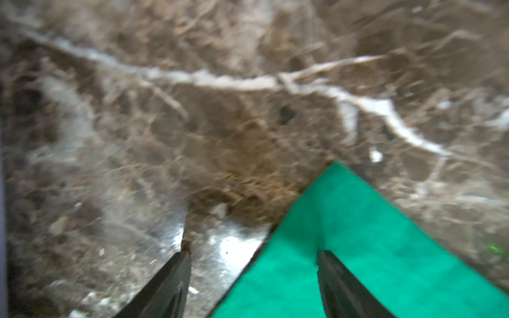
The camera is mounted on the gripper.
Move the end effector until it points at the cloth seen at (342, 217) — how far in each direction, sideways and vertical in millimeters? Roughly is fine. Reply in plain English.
Getting the TCP in line with the cloth seen at (342, 217) takes 48 millimeters to the right and 19 millimeters up.
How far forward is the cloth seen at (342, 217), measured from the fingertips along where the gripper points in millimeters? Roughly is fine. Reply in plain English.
Along where the gripper points, the separation between its tips and the cloth seen at (342, 217) is 9 millimeters.
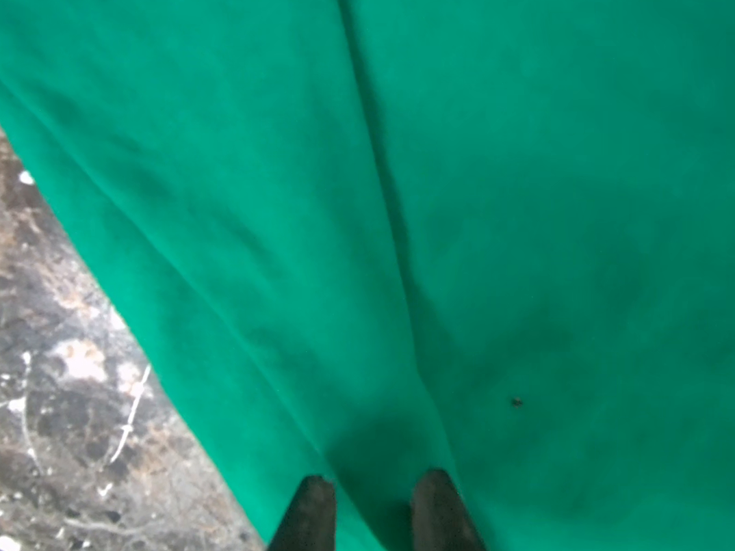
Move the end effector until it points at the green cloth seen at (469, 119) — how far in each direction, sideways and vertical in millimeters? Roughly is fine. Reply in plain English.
Getting the TCP in line with the green cloth seen at (469, 119) takes 19 millimeters to the right and 66 millimeters up.
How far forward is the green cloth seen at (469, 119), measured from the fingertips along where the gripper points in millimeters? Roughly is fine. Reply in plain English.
Along where the gripper points, the separation between its tips and the green cloth seen at (469, 119) is 31 millimeters.
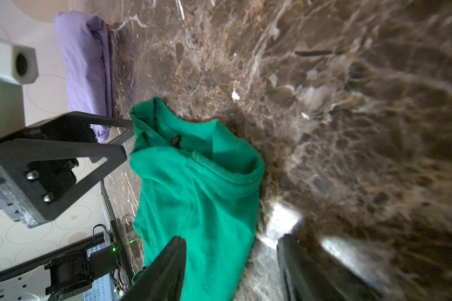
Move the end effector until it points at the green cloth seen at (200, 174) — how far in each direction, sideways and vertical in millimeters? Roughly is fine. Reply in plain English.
Getting the TCP in line with the green cloth seen at (200, 174) takes 21 millimeters to the left and 20 millimeters up.
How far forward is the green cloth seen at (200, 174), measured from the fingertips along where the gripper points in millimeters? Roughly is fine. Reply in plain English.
Along where the gripper points, the separation between its tips and the green cloth seen at (200, 174) is 32 millimeters.
